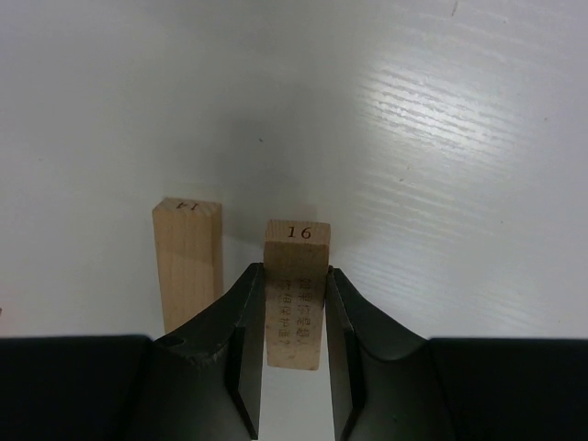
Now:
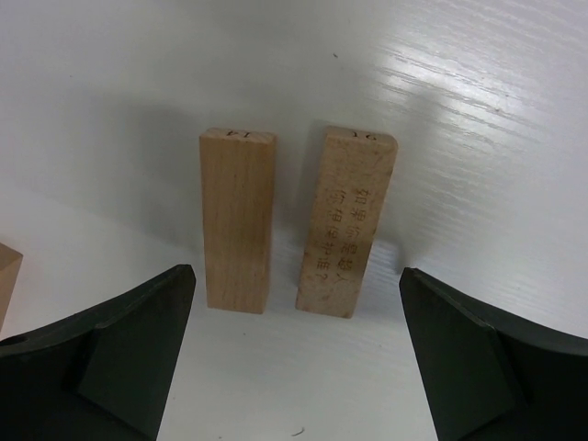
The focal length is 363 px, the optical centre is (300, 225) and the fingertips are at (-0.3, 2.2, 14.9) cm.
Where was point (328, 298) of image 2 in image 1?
[294, 357]
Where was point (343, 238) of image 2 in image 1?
[296, 314]
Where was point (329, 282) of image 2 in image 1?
[292, 346]
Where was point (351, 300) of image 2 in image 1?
[314, 358]
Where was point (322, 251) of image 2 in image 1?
[280, 324]
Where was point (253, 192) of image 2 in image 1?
[202, 259]
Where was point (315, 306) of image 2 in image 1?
[284, 363]
